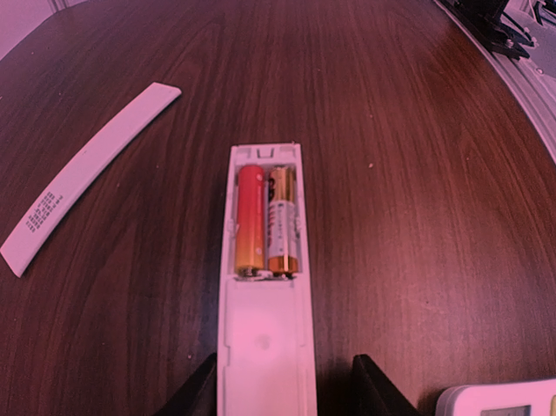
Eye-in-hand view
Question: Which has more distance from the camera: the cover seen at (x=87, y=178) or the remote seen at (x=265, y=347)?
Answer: cover

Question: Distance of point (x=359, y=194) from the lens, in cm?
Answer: 13

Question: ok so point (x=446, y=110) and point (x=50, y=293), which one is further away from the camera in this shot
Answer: point (x=446, y=110)

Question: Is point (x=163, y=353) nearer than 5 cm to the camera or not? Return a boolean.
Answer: False

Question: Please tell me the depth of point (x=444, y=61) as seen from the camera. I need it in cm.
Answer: 21

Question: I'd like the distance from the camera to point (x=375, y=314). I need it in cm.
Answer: 10

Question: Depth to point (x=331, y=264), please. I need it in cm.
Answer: 12

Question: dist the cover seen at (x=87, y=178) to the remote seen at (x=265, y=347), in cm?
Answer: 13

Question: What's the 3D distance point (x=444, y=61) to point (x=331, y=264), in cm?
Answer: 22

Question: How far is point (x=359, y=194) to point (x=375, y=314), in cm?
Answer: 6

